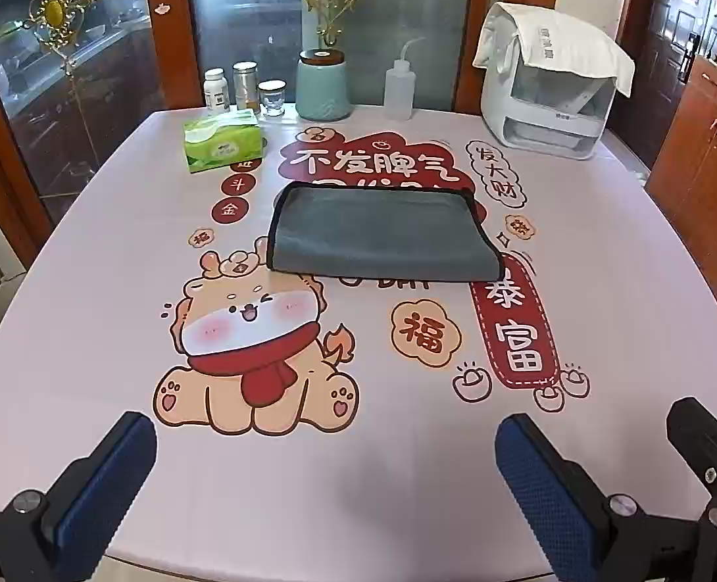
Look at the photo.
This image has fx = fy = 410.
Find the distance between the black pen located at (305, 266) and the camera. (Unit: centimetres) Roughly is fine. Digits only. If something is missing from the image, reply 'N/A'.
N/A
How far are the grey towel located at (382, 234) and pixel (462, 12) from each other? (Unit: centimetres) Roughly is fine. Digits only. If something is missing from the image, reply 'N/A'.
61
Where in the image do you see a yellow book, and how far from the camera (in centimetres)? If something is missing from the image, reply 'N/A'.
N/A
Find the green tissue box. Give the pixel, then the depth in centimetres. If something is missing from the image, reply 'N/A'.
(222, 139), 61 centimetres
Measure the straight-line distance from pixel (485, 150) to the pink printed table located at (125, 250). (Unit: centimetres) Roughly is fine. Digits only. If something is missing from the image, reply 'N/A'.
67
What distance separates pixel (37, 331) from the camera? (Unit: centimetres) Roughly is fine. Digits only.
41
I need to know: is the teal canister nearer the camera than pixel (404, 384) is? Answer yes or no. If something is missing from the image, reply 'N/A'.
No
